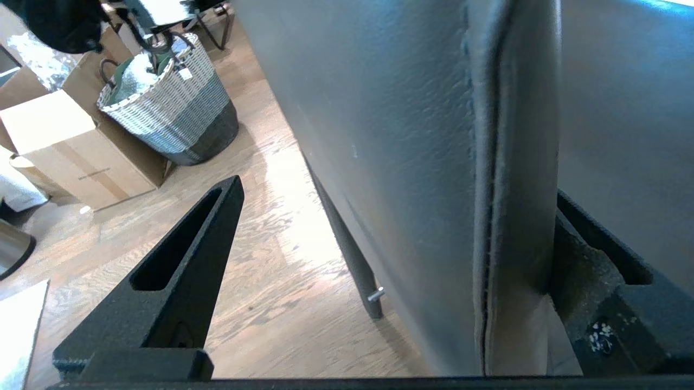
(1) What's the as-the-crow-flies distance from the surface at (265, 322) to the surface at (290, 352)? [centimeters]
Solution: 11 cm
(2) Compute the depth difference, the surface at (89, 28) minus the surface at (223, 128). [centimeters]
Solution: -107 cm
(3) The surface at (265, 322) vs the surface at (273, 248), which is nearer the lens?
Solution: The surface at (265, 322)
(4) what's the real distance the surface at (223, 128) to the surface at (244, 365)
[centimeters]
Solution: 95 cm
